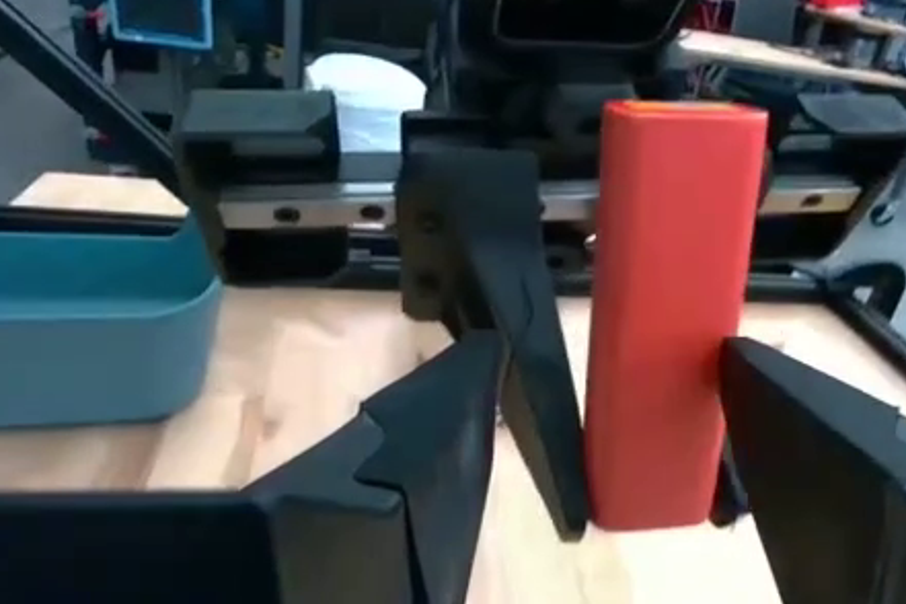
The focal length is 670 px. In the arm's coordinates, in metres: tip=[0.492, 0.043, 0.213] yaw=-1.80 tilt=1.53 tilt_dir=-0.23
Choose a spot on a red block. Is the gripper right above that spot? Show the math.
Red block: pixel (683, 146)
Where the gripper would land: (600, 355)
Error right in the image ≈ 0.007 m
Error up in the image ≈ 0.005 m
Image right, in the arm's axes = (cos(yaw), sin(yaw)) = (cos(-1.80), sin(-1.80)) = (-0.227, -0.974)
Image up, in the arm's axes = (-sin(yaw), cos(yaw)) = (0.974, -0.227)
Move = error right × image right + error up × image up = 0.007 × (-0.227, -0.974) + 0.005 × (0.974, -0.227) = (0.003, -0.008) m
New position = tip + move = (0.492, 0.043) + (0.003, -0.008) = (0.495, 0.035) m
Length of the move = √(0.003² + (-0.008)²) = 0.009 m
Lined up (within 0.02 m)? 0.009 < 0.02, so yes
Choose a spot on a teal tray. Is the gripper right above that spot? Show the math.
Teal tray: pixel (48, 327)
Where the gripper would land: (600, 355)
Error right in the image ≈ -0.226 m
Error up in the image ≈ 0.174 m
Image right, in the arm's axes = (cos(yaw), sin(yaw)) = (cos(-1.80), sin(-1.80)) = (-0.227, -0.974)
Image up, in the arm's axes = (-sin(yaw), cos(yaw)) = (0.974, -0.227)
Move = error right × image right + error up × image up = -0.226 × (-0.227, -0.974) + 0.174 × (0.974, -0.227) = (0.221, 0.181) m
New position = tip + move = (0.492, 0.043) + (0.221, 0.181) = (0.713, 0.224) m
Length of the move = √(0.221² + 0.181²) = 0.286 m
Lined up (within 0.02 m)? 0.286 ≥ 0.02, so no
